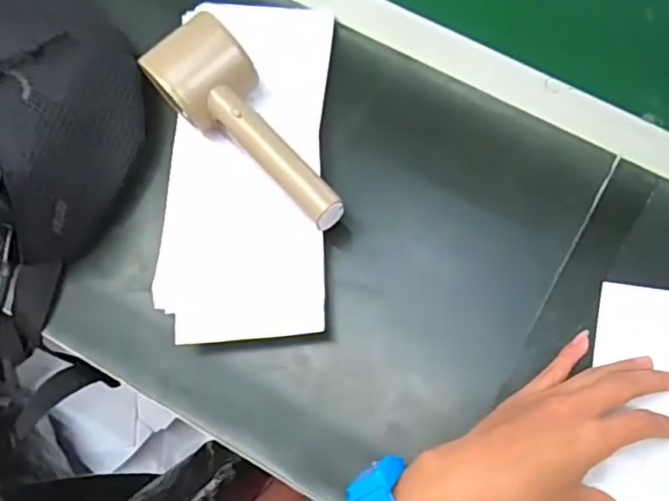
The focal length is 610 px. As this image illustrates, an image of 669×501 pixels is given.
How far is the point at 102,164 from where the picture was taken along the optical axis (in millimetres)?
471

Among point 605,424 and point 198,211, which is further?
point 198,211

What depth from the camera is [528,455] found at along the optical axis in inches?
12.25

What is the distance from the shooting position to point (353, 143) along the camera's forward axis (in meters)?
0.461

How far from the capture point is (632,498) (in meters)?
0.363

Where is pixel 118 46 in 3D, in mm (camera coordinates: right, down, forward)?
(-149, -140, 479)

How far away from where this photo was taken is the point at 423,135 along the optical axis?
0.455 metres

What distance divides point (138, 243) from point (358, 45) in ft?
0.722

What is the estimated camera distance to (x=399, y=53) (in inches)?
18.69

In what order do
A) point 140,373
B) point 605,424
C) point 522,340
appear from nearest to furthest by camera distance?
point 605,424 < point 522,340 < point 140,373

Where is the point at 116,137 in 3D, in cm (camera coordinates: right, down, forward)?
(-15.2, -7.7, 47.3)

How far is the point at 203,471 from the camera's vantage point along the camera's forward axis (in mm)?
549

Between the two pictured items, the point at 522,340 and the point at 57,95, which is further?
the point at 57,95

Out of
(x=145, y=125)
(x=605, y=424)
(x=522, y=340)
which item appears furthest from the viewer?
(x=145, y=125)

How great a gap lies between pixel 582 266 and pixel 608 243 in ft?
0.083

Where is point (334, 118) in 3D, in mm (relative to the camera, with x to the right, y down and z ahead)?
(3, -94, 466)

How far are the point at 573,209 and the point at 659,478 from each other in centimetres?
19.3

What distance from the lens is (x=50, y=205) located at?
46.1cm

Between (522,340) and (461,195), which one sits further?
(461,195)

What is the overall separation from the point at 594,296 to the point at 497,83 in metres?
0.173

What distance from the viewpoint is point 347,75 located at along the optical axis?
474 mm

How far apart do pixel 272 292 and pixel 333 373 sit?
69 millimetres

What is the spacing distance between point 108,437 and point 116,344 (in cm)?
56.6
